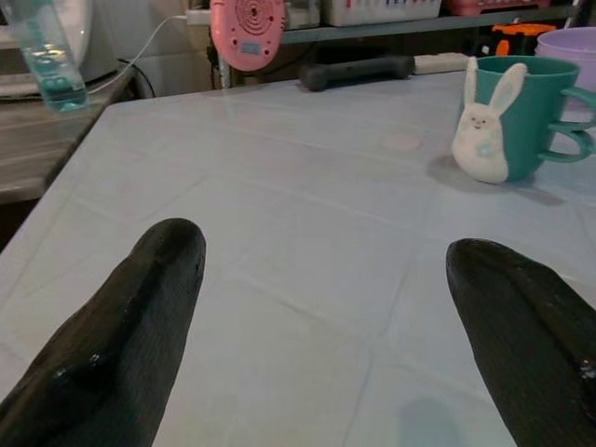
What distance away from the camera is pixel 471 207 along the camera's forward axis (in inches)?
11.58

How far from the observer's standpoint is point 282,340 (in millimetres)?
196

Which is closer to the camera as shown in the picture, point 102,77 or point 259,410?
point 259,410

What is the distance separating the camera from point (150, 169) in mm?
396

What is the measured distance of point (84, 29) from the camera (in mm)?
662

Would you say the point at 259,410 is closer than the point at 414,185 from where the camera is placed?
Yes

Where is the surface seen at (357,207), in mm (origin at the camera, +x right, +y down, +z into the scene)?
(46, -13, 304)

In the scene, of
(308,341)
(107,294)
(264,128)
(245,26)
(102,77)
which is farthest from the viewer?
(102,77)

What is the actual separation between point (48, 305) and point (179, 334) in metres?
0.197

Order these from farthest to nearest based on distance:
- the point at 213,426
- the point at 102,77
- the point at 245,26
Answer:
the point at 102,77
the point at 245,26
the point at 213,426

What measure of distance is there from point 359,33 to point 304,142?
36.3cm

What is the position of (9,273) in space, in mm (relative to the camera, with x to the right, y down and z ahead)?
(-202, 35, 259)

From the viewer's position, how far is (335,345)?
0.628ft

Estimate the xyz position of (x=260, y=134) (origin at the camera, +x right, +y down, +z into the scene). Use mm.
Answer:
(-50, -109, 462)

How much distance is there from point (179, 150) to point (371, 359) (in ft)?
1.122

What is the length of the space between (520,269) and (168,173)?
0.360 meters

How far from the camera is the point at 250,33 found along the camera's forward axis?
1.914 feet

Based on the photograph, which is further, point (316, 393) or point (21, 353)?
point (21, 353)

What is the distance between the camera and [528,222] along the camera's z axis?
273 mm

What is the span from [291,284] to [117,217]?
0.175 m

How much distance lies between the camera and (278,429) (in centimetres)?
15.7

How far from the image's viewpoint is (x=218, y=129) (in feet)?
1.591

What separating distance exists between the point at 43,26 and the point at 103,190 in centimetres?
37.5
